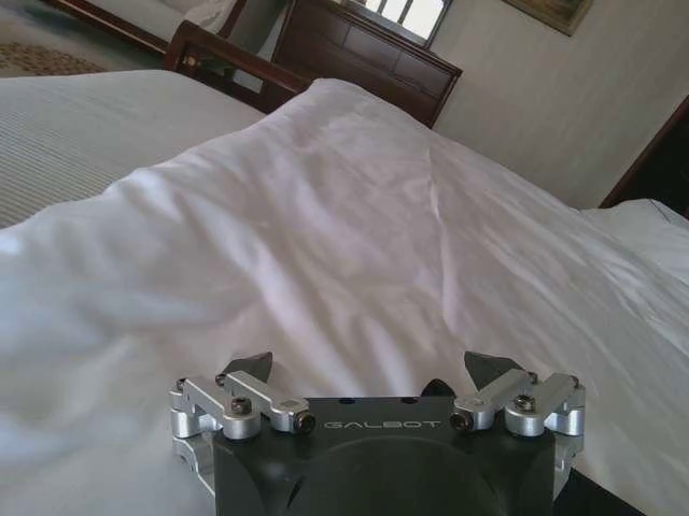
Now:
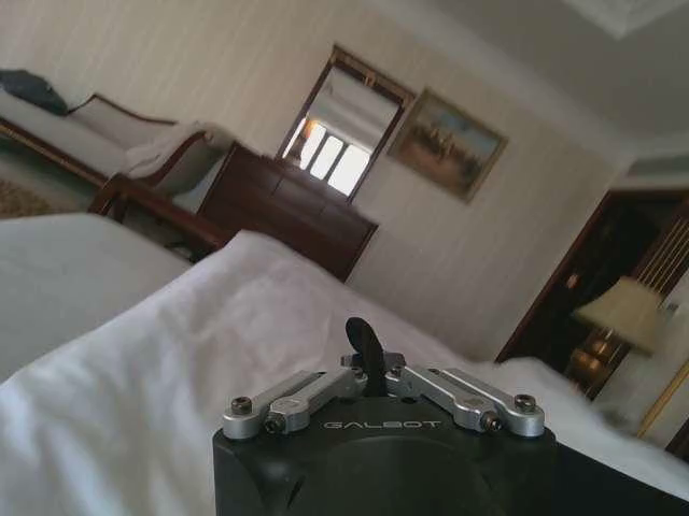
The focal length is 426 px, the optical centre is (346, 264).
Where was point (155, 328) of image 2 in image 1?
[260, 140]
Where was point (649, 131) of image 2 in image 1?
out of view
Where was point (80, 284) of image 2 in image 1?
[172, 130]
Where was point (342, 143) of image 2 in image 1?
out of view
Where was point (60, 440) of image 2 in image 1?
[198, 212]
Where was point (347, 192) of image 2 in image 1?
[425, 35]
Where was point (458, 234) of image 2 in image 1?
[556, 75]
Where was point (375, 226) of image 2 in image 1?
[458, 72]
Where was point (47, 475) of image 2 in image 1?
[195, 237]
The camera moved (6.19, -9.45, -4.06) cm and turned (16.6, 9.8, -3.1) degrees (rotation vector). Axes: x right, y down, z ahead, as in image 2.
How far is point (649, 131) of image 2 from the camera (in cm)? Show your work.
Match in image 1: out of view, so can't triangulate
Depth by eye ≈ 316.8 cm
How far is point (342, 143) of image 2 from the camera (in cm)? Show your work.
Match in image 1: out of view, so can't triangulate
Depth by eye ≈ 334.8 cm
